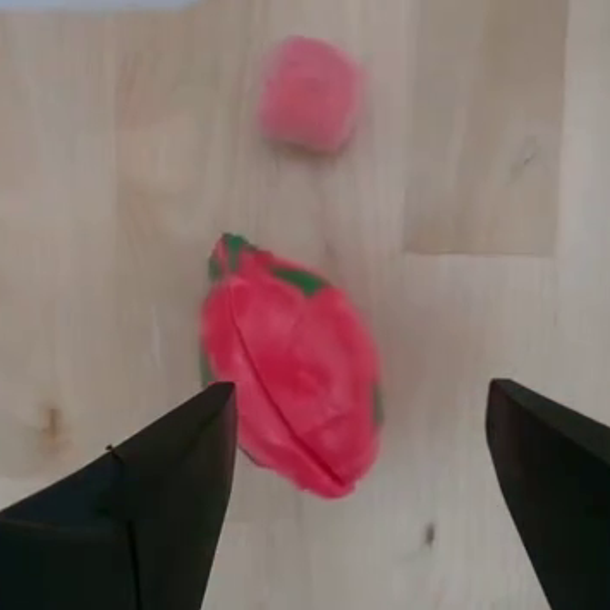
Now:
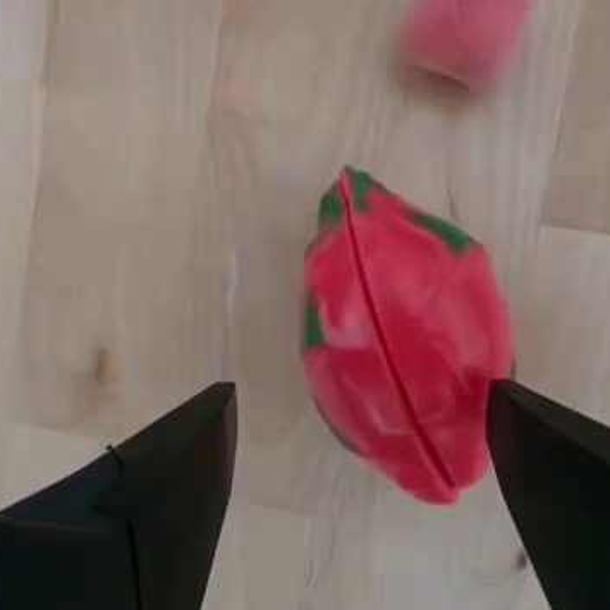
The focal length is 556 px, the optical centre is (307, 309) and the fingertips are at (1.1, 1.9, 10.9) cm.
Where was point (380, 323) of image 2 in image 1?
[254, 363]
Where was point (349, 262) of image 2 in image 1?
[227, 315]
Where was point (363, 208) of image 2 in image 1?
[237, 269]
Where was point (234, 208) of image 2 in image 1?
[148, 272]
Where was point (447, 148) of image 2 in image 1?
[318, 199]
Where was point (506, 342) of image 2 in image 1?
[366, 362]
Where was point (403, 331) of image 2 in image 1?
[274, 367]
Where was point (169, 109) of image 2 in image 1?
[83, 194]
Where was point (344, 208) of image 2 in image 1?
[221, 270]
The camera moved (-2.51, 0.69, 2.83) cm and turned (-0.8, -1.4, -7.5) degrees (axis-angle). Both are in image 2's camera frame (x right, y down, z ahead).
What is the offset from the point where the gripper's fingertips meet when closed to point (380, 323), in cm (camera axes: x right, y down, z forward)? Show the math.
Match in image 1: (254, 363)
Lens distortion: small
Corrected for the turn = (254, 363) rotated by (0.8, 1.4, 7.5) degrees = (262, 349)
Parallax in x = 262 − 380 = -118 px
Pixels from centre = 262 − 307 = -45 px
Depth = (focal length × move right − pixels from centre × move ahead) ÷ parallax = (556 × (-2.51) − (-45) × 2.83) ÷ (-118) = (-1395.56 − (-127.35)) ÷ (-118) = -1268.21 ÷ (-118) = 10.7 cm
Right of the camera = (x − centre x) × depth ÷ focal length = (380 − 307) × 10.7 ÷ 556 = 1.4 cm
Down from the camera = (y − centre y) × depth ÷ focal length = (323 − 309) × 10.7 ÷ 556 = 0.3 cm
From the fingertips = (right, down, depth) − fingertips = (1.4, 0.3, 10.7) − (1.1, 1.9, 10.9) = (0.3, -1.6, -0.2) cm
Would closing now pinch that exact spot? maybe
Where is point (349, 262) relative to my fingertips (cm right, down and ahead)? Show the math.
Match in image 1: (227, 315)
Lens distortion: small
Corrected for the turn = (227, 315) rotated by (0.8, 1.4, 7.5) degrees = (241, 298)
Parallax in x = 241 − 349 = -108 px
Pixels from centre = 241 − 307 = -66 px
Depth = (focal length × move right − pixels from centre × move ahead) ÷ parallax = (556 × (-2.51) − (-66) × 2.83) ÷ (-108) = (-1395.56 − (-186.78)) ÷ (-108) = -1208.78 ÷ (-108) = 11.2 cm
Right of the camera = (x − centre x) × depth ÷ focal length = (349 − 307) × 11.2 ÷ 556 = 0.8 cm
Down from the camera = (y − centre y) × depth ÷ focal length = (262 − 309) × 11.2 ÷ 556 = -0.9 cm
From the fingertips = (right, down, depth) − fingertips = (0.8, -0.9, 11.2) − (1.1, 1.9, 10.9) = (-0.3, -2.8, 0.3) cm
Would closing now pinch that exact spot? no
